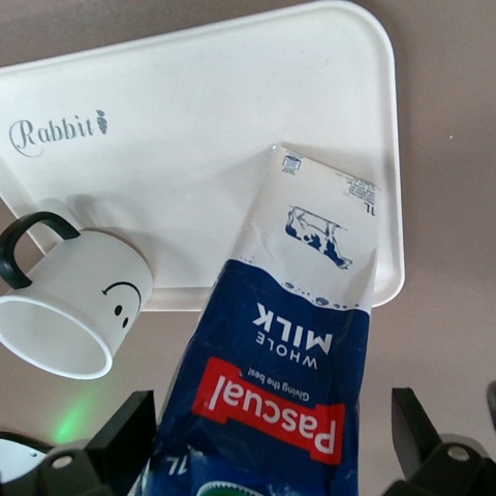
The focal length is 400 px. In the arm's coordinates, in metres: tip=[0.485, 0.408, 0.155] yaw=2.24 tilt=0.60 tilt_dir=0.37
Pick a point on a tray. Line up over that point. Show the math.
Tray: pixel (140, 138)
Spot straight below the gripper: (325, 197)
Error right in the picture ≈ -0.130 m
Error up in the picture ≈ 0.036 m
Picture right, in the arm's axes = (cos(yaw), sin(yaw)) = (cos(2.24), sin(2.24)) = (-0.620, 0.784)
Picture up, in the arm's axes = (-sin(yaw), cos(yaw)) = (-0.784, -0.620)
Move = error right · picture right + error up · picture up = -0.130 · (-0.620, 0.784) + 0.036 · (-0.784, -0.620) = (0.052, -0.124) m
Target = tip + move = (0.485, 0.408) + (0.052, -0.124) = (0.537, 0.284) m
Length of the move = √(0.052² + (-0.124)²) = 0.134 m
Lined up before moving (within 0.02 m)? 0.134 ≥ 0.02, so no
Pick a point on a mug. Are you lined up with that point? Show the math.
Mug: pixel (85, 322)
Spot straight below the gripper: (325, 197)
Error right in the picture ≈ -0.153 m
Error up in the picture ≈ -0.063 m
Picture right, in the arm's axes = (cos(yaw), sin(yaw)) = (cos(2.24), sin(2.24)) = (-0.620, 0.784)
Picture up, in the arm's axes = (-sin(yaw), cos(yaw)) = (-0.784, -0.620)
Move = error right · picture right + error up · picture up = -0.153 · (-0.620, 0.784) + (-0.063) · (-0.784, -0.620) = (0.144, -0.081) m
Target = tip + move = (0.485, 0.408) + (0.144, -0.081) = (0.629, 0.327) m
Length of the move = √(0.144² + (-0.081)²) = 0.165 m
Lined up (within 0.02 m)? 0.165 ≥ 0.02, so no
